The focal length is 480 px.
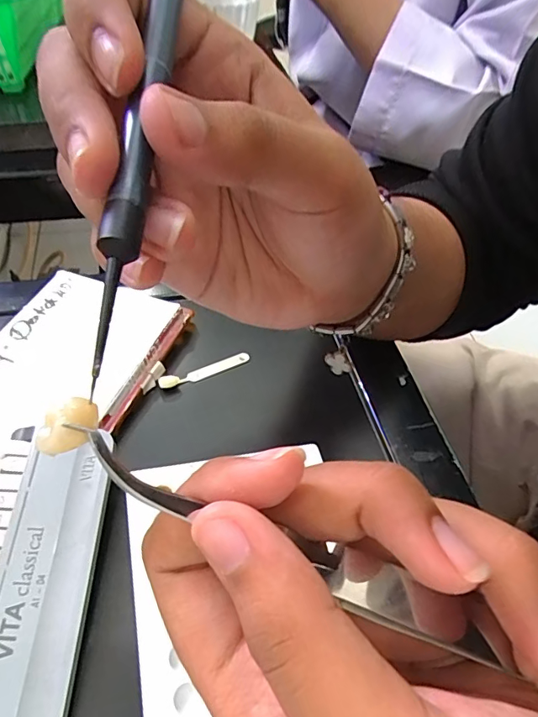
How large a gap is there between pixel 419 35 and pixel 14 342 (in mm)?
476

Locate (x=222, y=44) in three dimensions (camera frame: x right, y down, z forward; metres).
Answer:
(-0.014, -0.080, 0.140)

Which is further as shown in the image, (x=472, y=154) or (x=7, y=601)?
(x=472, y=154)

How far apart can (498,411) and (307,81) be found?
495 millimetres

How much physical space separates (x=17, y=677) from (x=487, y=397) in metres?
0.40

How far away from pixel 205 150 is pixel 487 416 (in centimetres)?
37.3

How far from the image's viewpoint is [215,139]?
0.11 m

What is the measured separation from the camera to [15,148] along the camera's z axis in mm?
334

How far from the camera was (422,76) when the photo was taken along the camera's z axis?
0.51 m

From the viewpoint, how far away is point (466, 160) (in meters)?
0.32

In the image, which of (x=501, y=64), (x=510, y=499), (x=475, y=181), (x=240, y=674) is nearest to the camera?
(x=240, y=674)

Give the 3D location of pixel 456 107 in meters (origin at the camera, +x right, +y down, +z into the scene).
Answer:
(0.168, -0.221, 0.502)

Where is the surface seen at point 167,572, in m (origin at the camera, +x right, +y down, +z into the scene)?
(-0.021, 0.046, 0.093)

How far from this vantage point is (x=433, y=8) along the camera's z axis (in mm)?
544

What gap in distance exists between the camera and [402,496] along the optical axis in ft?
0.28

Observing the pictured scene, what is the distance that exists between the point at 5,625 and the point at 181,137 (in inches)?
6.86

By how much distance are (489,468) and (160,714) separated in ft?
1.09

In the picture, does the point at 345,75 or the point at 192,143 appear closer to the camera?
the point at 192,143

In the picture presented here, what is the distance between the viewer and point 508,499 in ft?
1.28

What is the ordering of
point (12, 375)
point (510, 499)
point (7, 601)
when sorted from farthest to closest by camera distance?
point (510, 499) > point (12, 375) > point (7, 601)

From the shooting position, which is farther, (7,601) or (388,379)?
(388,379)

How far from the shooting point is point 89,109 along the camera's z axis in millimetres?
103

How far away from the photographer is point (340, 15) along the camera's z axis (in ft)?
1.74
